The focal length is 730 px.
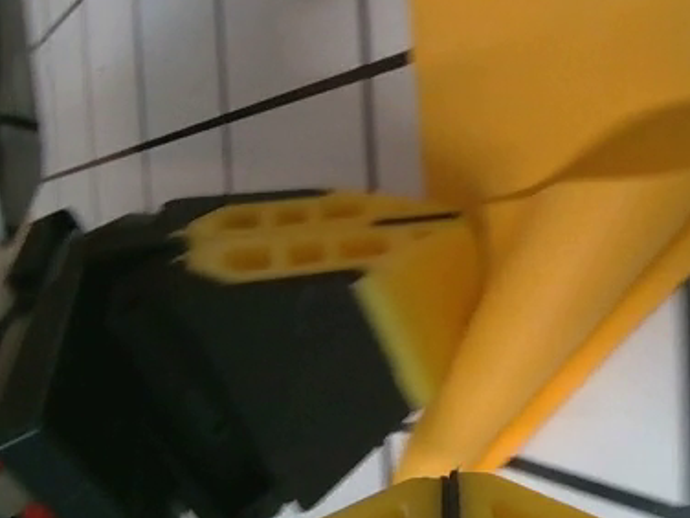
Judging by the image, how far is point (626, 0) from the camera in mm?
130

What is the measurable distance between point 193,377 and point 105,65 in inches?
12.78

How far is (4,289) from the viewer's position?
164mm

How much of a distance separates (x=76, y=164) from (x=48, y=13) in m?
0.122

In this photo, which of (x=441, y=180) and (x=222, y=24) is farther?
(x=222, y=24)

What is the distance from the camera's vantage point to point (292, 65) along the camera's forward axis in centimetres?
24.1

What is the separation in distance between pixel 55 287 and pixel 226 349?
0.040 metres

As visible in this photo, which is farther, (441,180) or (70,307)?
(441,180)

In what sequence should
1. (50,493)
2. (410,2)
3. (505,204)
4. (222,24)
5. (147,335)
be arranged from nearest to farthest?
(50,493) → (147,335) → (505,204) → (410,2) → (222,24)

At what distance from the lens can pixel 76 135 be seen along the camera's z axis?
48.7cm

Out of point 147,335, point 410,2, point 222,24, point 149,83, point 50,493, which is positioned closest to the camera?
point 50,493

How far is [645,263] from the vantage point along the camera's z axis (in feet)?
0.401

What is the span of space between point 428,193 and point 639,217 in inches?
3.04

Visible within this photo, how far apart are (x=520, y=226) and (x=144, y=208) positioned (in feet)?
0.875

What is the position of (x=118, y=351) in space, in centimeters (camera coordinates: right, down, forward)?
(-4.4, 1.8, 14.8)

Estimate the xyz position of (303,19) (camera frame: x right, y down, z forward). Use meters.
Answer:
(-0.013, -0.076, 0.233)

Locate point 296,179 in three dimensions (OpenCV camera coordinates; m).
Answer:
(-0.016, -0.027, 0.245)

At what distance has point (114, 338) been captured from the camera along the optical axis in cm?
14.9

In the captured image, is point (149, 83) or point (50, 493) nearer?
point (50, 493)

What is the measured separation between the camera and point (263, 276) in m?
0.142

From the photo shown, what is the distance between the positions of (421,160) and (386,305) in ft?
0.196

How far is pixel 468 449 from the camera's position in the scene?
0.502 ft

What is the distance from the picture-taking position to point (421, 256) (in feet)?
0.486
